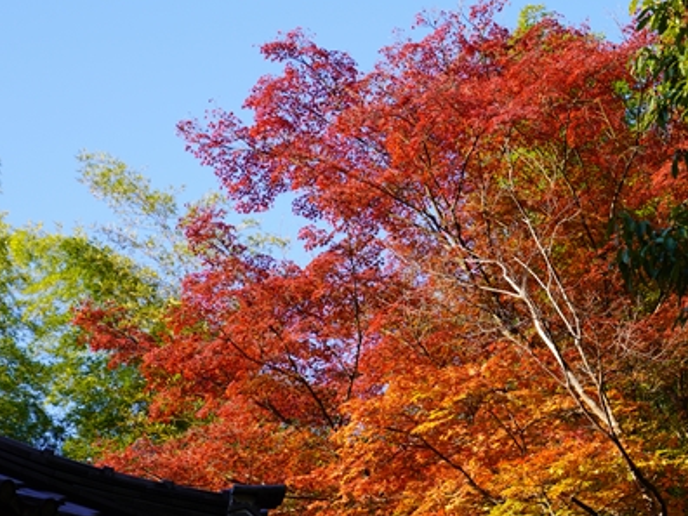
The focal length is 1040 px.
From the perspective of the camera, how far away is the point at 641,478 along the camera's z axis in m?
7.33

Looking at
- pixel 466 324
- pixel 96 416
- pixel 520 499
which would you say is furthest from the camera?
pixel 96 416

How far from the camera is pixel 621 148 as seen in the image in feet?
33.1

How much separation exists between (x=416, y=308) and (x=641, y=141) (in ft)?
9.06

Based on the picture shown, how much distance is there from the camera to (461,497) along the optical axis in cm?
765

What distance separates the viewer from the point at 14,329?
20.7 metres

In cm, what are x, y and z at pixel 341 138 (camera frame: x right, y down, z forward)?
(-2, -126, 1097)

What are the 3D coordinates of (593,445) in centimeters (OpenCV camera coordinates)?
(185, 139, 752)

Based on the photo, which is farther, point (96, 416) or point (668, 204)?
point (96, 416)

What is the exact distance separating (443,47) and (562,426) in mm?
4941

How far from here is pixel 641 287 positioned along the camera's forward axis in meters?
9.75

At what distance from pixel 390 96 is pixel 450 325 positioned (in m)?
2.76

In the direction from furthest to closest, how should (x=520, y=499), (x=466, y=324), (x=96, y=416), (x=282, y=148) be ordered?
(x=96, y=416) → (x=282, y=148) → (x=466, y=324) → (x=520, y=499)

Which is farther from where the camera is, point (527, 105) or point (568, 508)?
point (527, 105)

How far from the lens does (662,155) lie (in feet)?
32.5

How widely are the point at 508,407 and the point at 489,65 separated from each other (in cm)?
453

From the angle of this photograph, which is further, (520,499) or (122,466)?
(122,466)

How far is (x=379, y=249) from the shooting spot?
1101cm

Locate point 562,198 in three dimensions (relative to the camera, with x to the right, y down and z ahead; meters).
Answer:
(2.12, -0.58, 9.98)

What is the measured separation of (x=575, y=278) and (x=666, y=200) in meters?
1.22

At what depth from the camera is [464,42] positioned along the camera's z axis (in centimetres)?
1157

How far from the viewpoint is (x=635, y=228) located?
220 inches

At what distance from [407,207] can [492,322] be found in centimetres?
181
